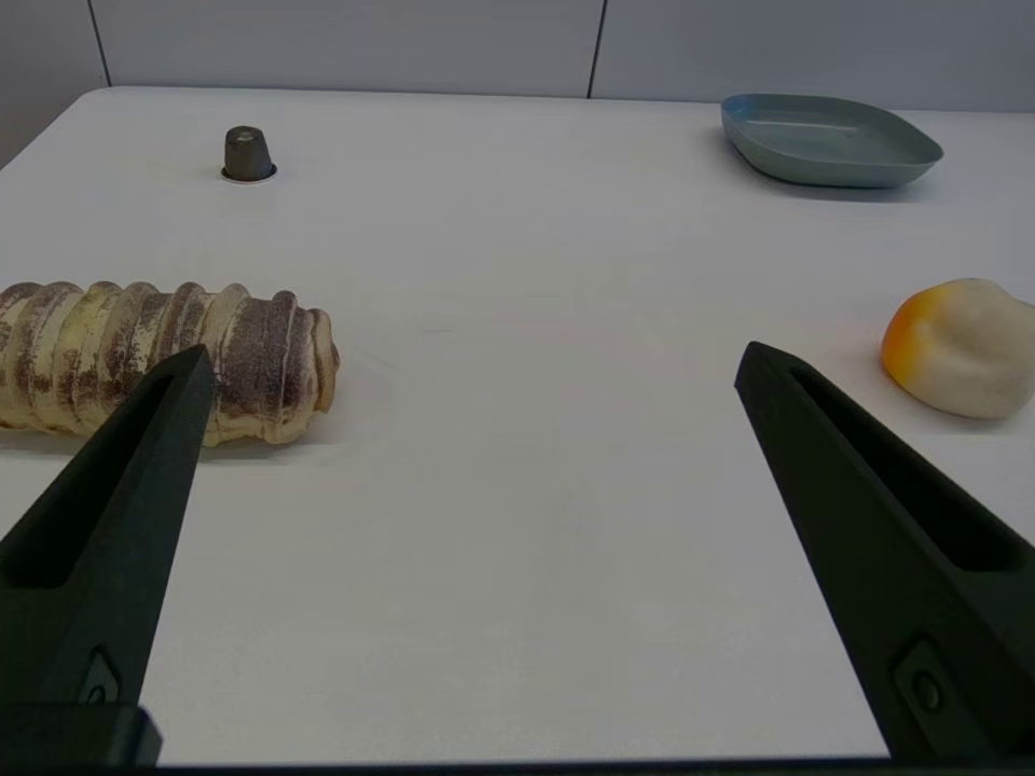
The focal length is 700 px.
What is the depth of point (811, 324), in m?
0.340
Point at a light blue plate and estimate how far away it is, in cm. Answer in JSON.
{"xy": [823, 141], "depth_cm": 51.8}
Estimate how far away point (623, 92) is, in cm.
58.1
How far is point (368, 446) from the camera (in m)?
0.267
